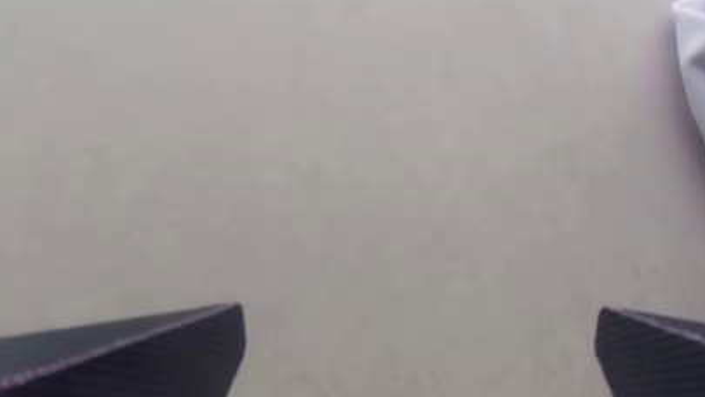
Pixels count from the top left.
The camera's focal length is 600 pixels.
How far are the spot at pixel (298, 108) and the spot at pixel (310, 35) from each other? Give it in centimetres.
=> Best guess: 3.2 cm.
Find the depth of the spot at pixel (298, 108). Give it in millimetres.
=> About 225 mm from the camera.
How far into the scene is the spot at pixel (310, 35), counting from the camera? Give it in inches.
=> About 9.2 in.
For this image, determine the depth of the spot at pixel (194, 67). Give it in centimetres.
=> That's 22.2 cm.
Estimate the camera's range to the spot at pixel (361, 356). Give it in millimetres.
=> 208 mm from the camera.
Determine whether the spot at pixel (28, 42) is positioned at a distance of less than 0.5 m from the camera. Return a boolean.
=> True
